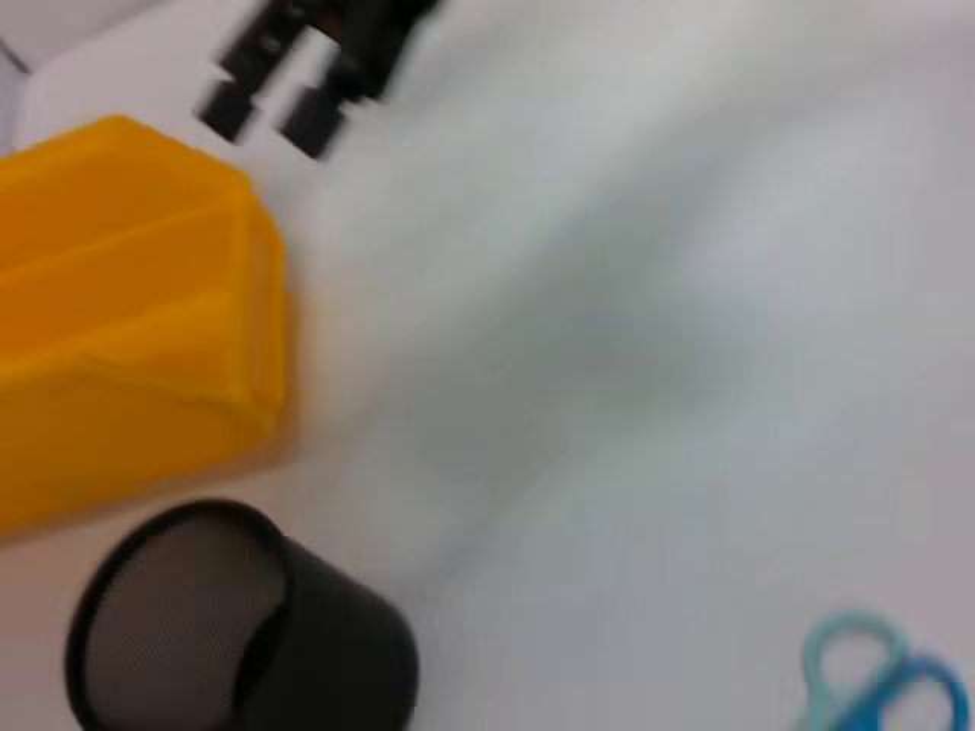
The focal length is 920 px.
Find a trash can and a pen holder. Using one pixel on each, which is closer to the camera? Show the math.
Trash can: at (139, 305), depth ≈ 53.3 cm
Pen holder: at (230, 641), depth ≈ 36.7 cm
Compare the depths: 36.7 < 53.3
Closer: pen holder
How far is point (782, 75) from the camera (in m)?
0.528
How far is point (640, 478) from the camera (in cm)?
40.5
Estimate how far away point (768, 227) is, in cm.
46.6
